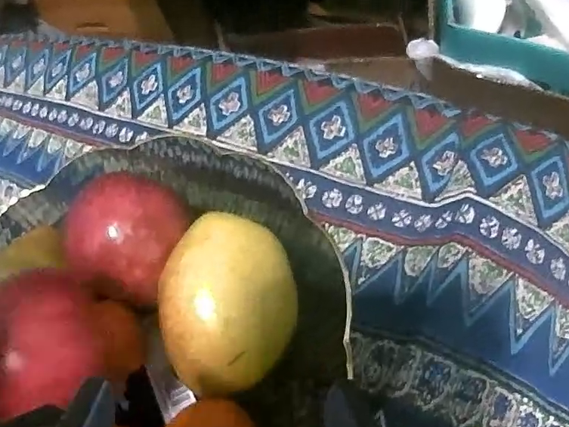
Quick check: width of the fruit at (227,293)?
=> 5.8 cm
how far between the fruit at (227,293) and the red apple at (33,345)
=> 7.7 cm
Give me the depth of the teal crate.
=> 29.7 cm
